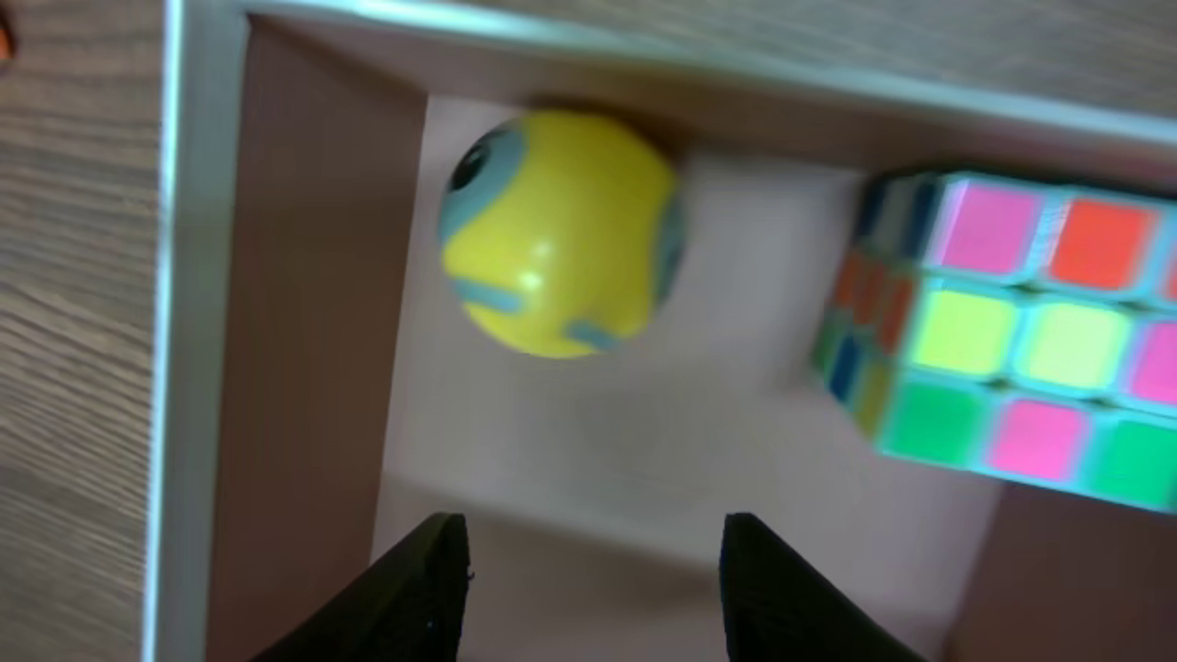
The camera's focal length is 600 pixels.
Prompt: Scanning the photo from left to right, which object comes up first: the multicoloured cube at [995, 352] or the yellow ball?
Response: the yellow ball

Prompt: If a card slides sideways across the lens and the yellow ball is still visible after the multicoloured cube at [995, 352] is hidden, which side did the card come from, left or right?
Response: right

